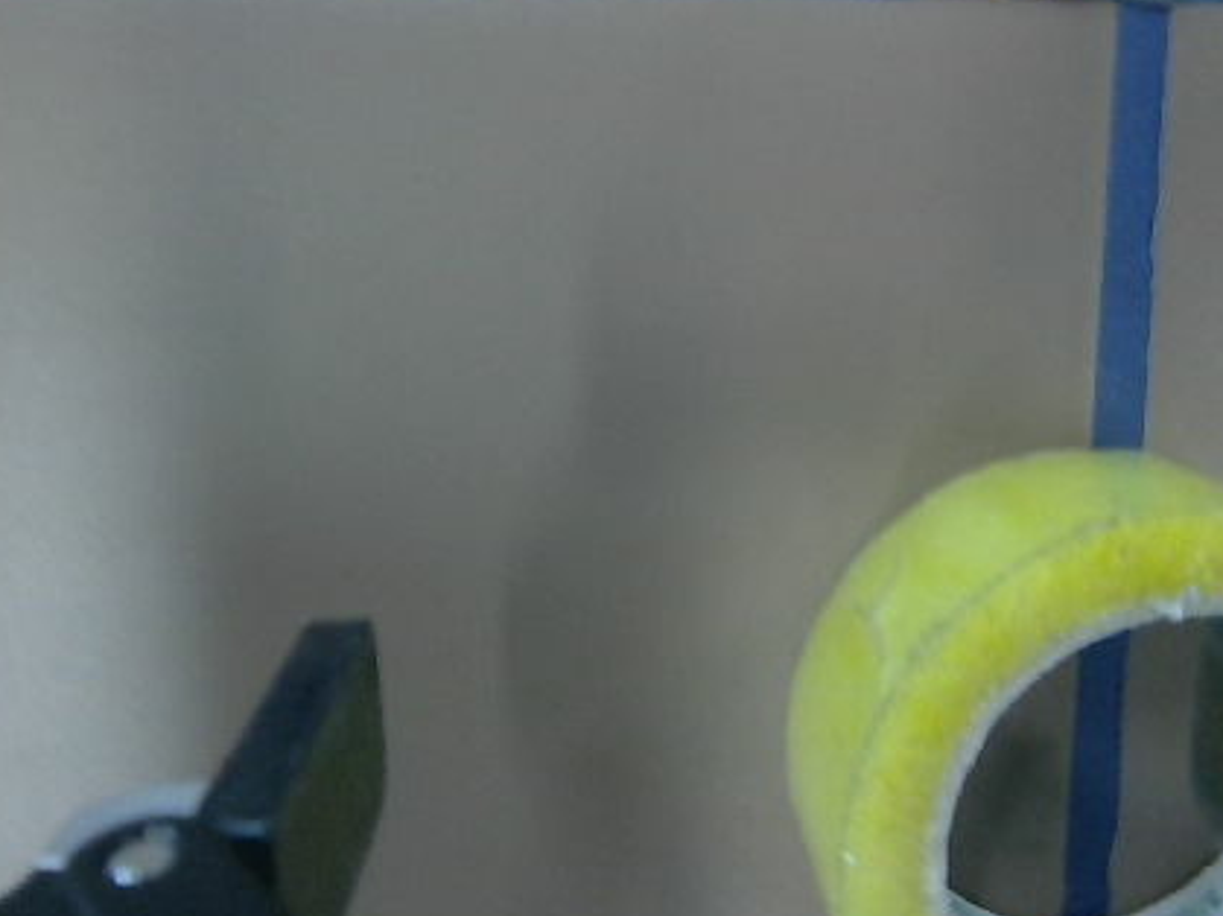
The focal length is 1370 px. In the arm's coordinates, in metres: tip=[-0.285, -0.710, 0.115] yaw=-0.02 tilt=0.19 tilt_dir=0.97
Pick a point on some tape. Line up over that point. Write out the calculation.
Tape: at (1043, 555)
Where the gripper would land: (707, 505)
Offset right in the picture ≈ 0.049 m
Offset up in the picture ≈ -0.001 m
Picture right, in the arm's axes = (cos(yaw), sin(yaw)) = (cos(-0.02), sin(-0.02)) = (1.000, -0.020)
Picture up, in the arm's axes = (-sin(yaw), cos(yaw)) = (0.020, 1.000)
Move = offset right · picture right + offset up · picture up = 0.049 · (1.000, -0.020) + (-0.001) · (0.020, 1.000) = (0.049, -0.002) m
Goal = tip + move = (-0.285, -0.710) + (0.049, -0.002) = (-0.236, -0.712) m
Length of the move = √(0.049² + (-0.002)²) = 0.049 m
Lined up already (within 0.02 m)? 0.049 ≥ 0.02, so no
